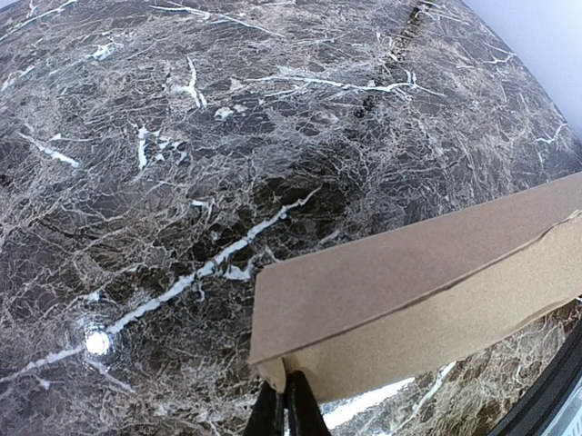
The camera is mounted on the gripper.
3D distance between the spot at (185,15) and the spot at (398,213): 305 millimeters
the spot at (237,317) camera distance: 183 millimeters
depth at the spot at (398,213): 234 millimeters
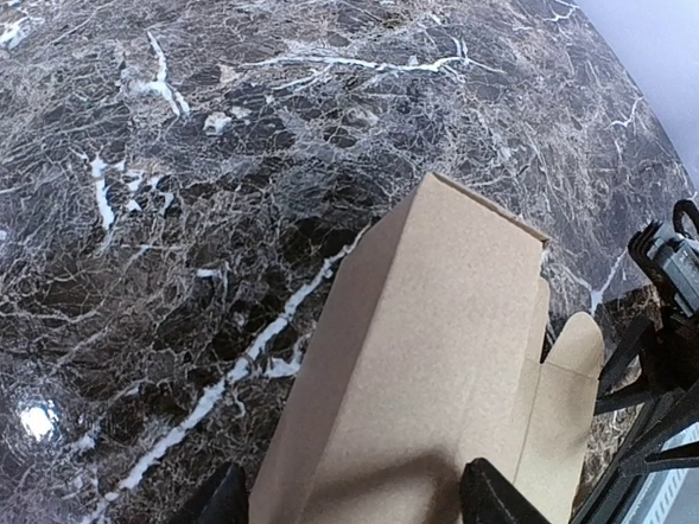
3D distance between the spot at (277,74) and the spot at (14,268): 178 millimeters
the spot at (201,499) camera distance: 69 millimeters
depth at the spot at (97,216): 164 millimeters
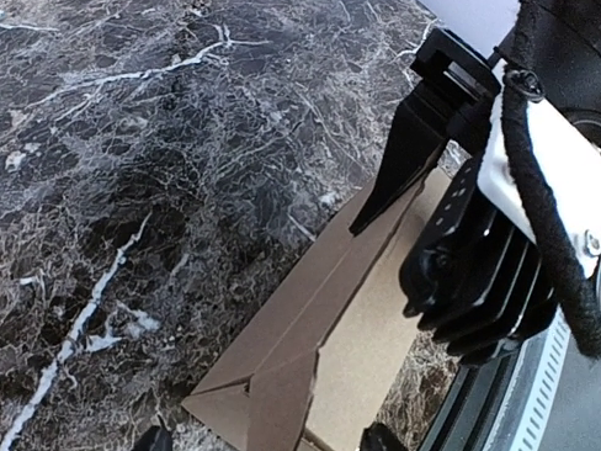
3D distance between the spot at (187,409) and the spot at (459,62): 209 millimeters
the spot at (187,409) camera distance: 210 millimeters
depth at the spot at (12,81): 245 millimeters
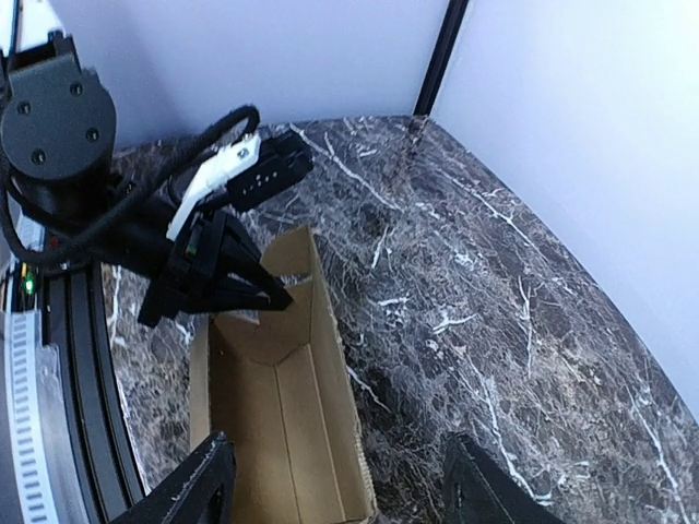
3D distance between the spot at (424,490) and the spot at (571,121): 622 millimeters
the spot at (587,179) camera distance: 551 millimeters
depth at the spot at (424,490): 297 millimeters
